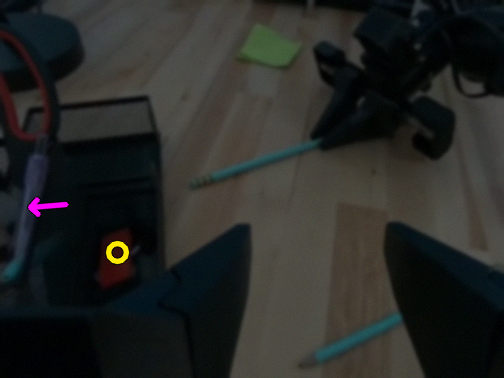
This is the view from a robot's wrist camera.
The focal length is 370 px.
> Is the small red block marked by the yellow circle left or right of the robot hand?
Left
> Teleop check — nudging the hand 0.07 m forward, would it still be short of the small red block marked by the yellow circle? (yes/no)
Yes
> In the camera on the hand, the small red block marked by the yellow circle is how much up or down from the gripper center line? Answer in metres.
Down by 0.087 m
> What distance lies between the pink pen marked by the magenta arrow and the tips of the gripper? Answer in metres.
About 0.170 m
